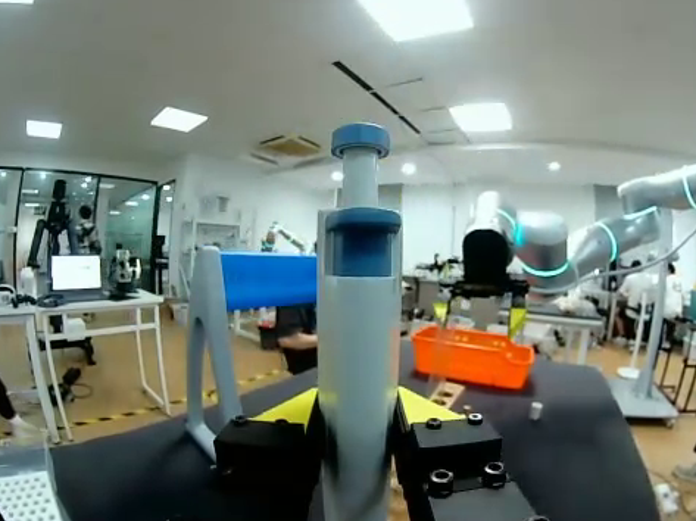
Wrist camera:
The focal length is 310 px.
If I'm looking through this camera, how far away is pixel [153, 268]? -> About 16.7ft
Which of the two, the pipette @ [358, 377] or pixel [509, 178], is further from the camera? -> Pixel [509, 178]
What is the depth value of pixel [481, 108]? -> About 8.8ft
